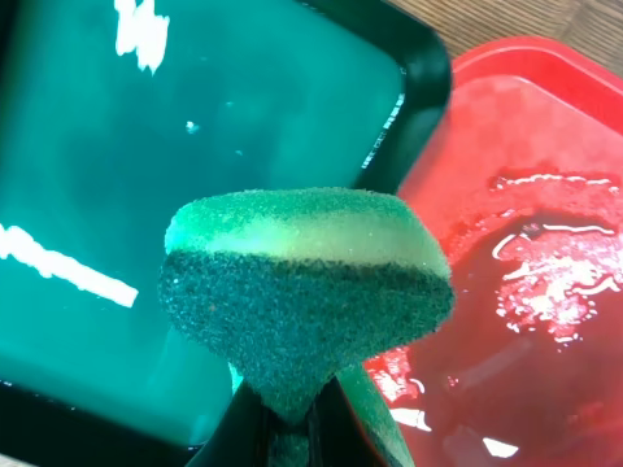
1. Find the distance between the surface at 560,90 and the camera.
Around 0.200 m
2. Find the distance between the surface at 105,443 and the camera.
Around 0.240 m
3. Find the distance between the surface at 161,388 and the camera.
Around 0.242 m
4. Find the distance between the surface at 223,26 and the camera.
Around 0.184 m
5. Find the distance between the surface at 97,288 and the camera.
Around 0.220 m
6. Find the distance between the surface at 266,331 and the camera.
Around 0.066 m
